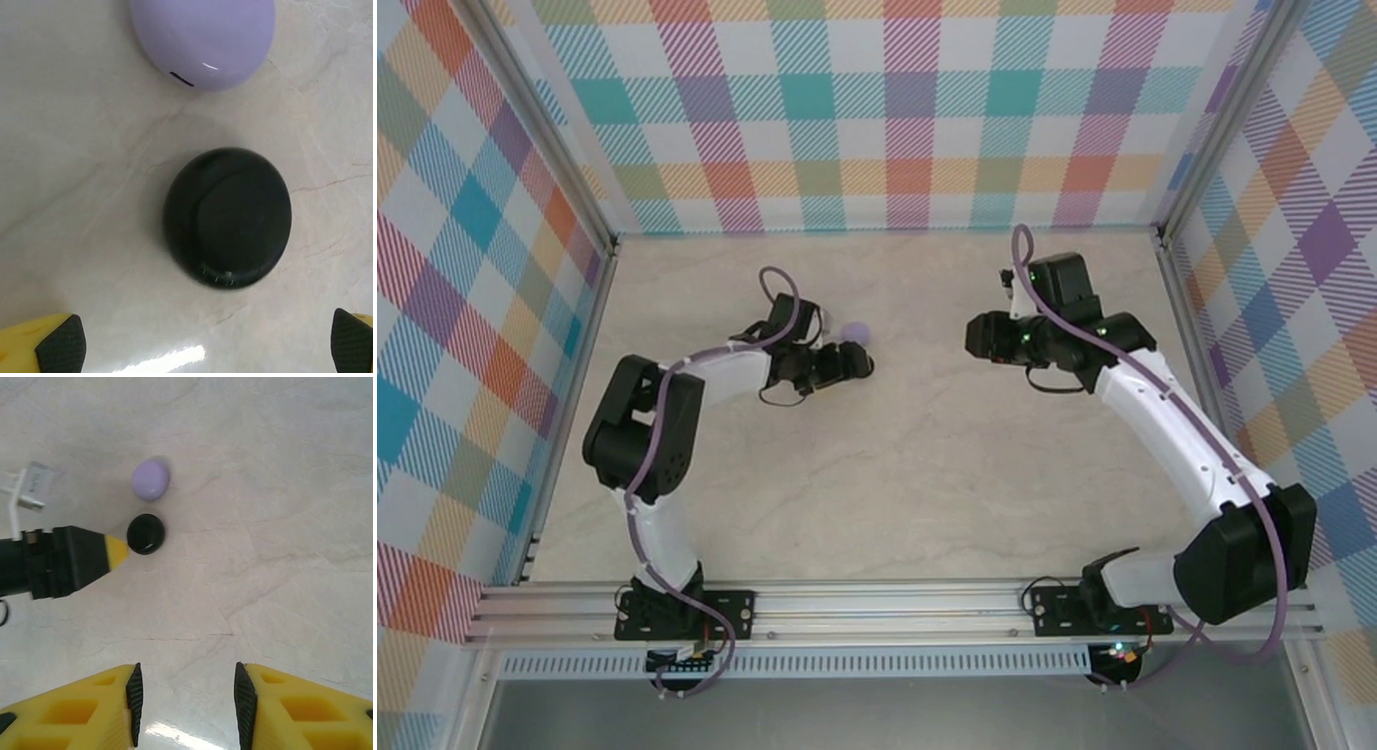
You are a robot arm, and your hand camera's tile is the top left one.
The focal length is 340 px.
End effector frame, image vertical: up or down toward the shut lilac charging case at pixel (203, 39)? up
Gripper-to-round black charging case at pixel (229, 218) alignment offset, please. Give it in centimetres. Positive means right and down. +0.7, -2.0
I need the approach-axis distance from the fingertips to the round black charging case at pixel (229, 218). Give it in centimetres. 2.9
